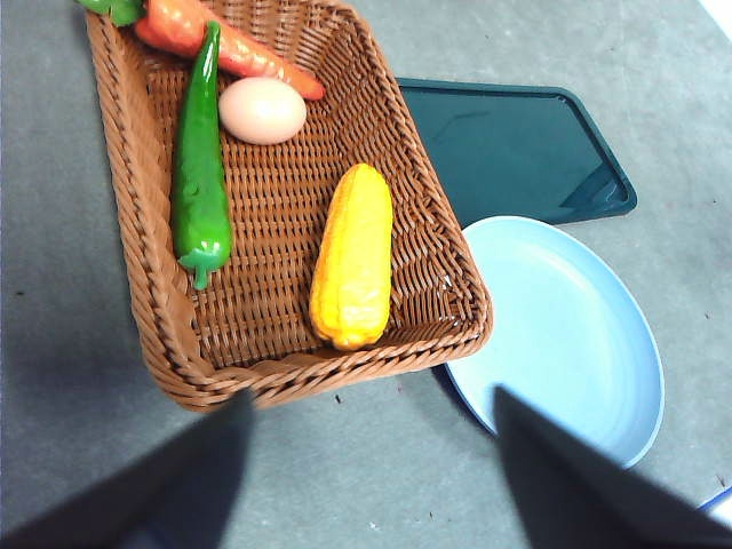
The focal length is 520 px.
How far are the tips of the gripper jaws from the brown wicker basket @ (x=232, y=336)? In inches, please.
7.9 in
What's the remaining forward stroke to the green pepper @ (x=201, y=225)? In inches, please.
7.0 in
How far in front of the tool tip does the egg @ (x=263, y=111) sit along the tool axis, ignoring sideways offset? In inches, please.
10.2 in
Operator question: is the green pepper @ (x=201, y=225) on the right of the gripper? Write 1 for yes and 0 for no.
0
